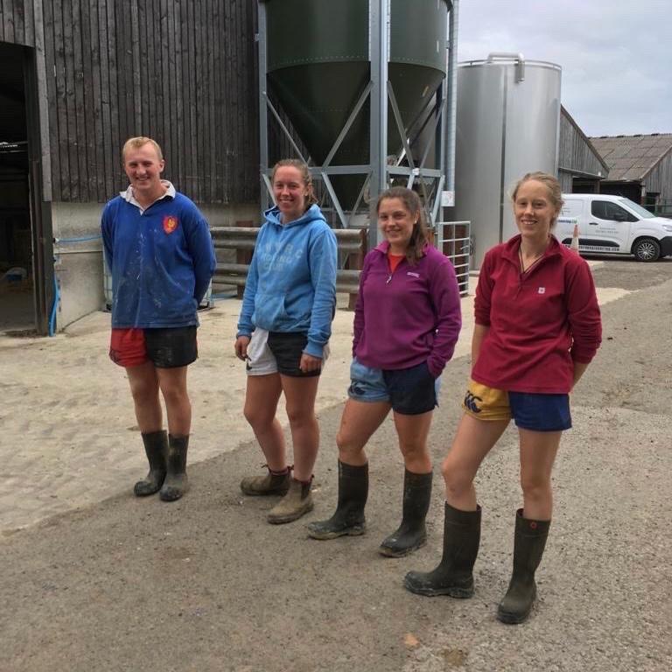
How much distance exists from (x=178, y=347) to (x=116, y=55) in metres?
7.46

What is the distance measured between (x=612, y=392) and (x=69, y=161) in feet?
23.1

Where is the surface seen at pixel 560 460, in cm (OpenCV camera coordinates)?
(144, 80, 487)

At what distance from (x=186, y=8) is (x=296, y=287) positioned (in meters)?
9.14

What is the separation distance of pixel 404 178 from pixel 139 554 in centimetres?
1083

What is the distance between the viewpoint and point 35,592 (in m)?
3.18

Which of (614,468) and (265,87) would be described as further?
(265,87)

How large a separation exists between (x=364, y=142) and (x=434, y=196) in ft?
7.70

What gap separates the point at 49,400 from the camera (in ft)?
20.6

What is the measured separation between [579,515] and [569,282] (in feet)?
5.57

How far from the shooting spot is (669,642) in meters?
2.80

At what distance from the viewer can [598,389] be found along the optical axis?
673cm

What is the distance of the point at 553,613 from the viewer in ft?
9.90

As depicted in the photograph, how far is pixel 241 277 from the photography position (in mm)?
11938

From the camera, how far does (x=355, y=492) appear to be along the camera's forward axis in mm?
3707

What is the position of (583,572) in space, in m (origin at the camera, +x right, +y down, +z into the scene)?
(1.09, 1.04, 3.36)

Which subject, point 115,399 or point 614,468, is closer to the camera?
point 614,468

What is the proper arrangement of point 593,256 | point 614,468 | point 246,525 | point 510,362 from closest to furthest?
point 510,362 → point 246,525 → point 614,468 → point 593,256

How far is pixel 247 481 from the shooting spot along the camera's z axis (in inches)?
170

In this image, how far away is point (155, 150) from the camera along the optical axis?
4.07 m

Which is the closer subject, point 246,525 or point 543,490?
point 543,490

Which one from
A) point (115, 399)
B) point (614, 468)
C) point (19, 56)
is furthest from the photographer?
point (19, 56)

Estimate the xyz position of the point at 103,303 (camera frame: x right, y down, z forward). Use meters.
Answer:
(-3.22, -0.45, 10.55)
